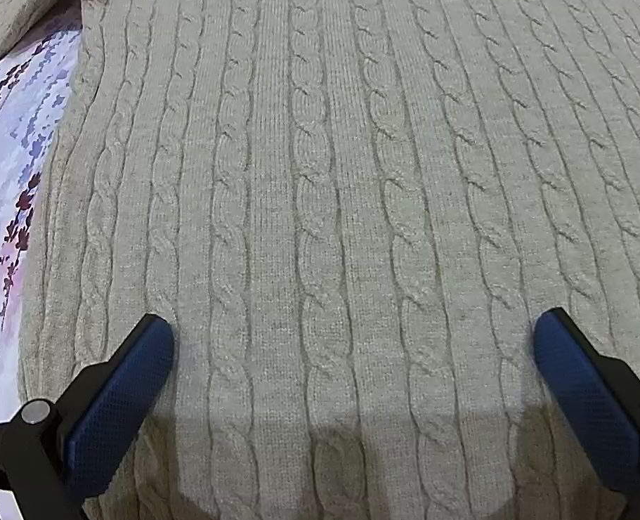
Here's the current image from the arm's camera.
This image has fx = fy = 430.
**Question:** Determine whether point (x=318, y=313) is located at a distance greater than 10 inches from the camera. (Y/N)
**Answer:** N

**Question:** From this vantage point, how far off is point (x=419, y=177)?
**Answer:** 5.1 inches

**Question:** Can you tell if point (x=544, y=97) is closer to the camera than point (x=366, y=301)? (Y/N)
**Answer:** N

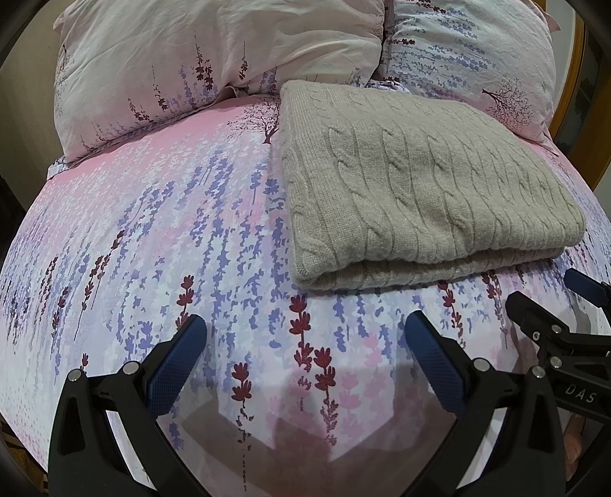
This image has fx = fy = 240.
**Question:** Determine whether point (x=278, y=225) is located at a distance greater than 10 inches from the camera. (Y/N)
**Answer:** N

**Question:** From this vantage point, how far off is point (x=132, y=118)?
**Answer:** 8.6 inches

**Question:** Can you tell if point (x=315, y=125) is closer to the camera than point (x=235, y=212)? (Y/N)
**Answer:** Y

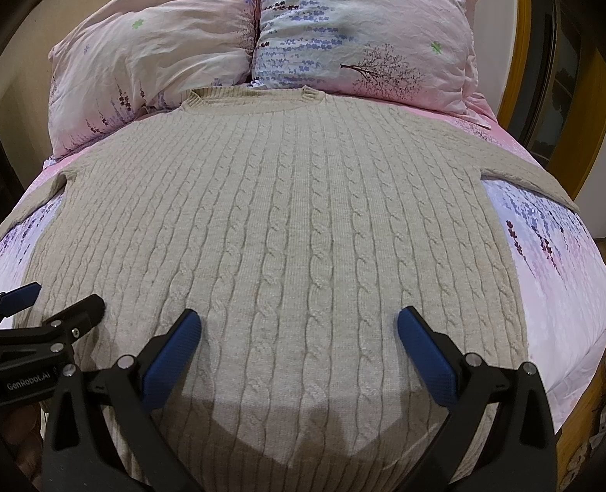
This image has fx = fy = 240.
**Question:** Determine whether point (x=406, y=81) is located at a distance greater than 5 inches from the camera. (Y/N)
**Answer:** Y

**Question:** From this vantage point, how far off is point (x=352, y=221)?
**Answer:** 5.9 inches

**Question:** Can you tell if point (x=258, y=412) is closer to the camera than point (x=214, y=268)? (Y/N)
**Answer:** Y

